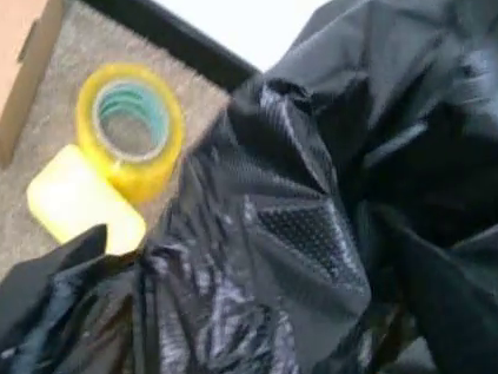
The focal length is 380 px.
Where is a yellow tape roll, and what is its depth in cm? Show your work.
Location: (141, 175)
Endpoints: (94, 165), (169, 89)
Size in the image = sqrt((169 - 94)^2 + (165 - 89)^2) = 107 px
Actual size: about 12.0 cm
Depth = focal length * actual size / size in the image = 380 * 12.0 / 107 = 42.6 cm
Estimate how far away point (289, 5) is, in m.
0.451
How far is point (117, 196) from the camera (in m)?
0.420
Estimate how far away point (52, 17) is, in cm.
46.0
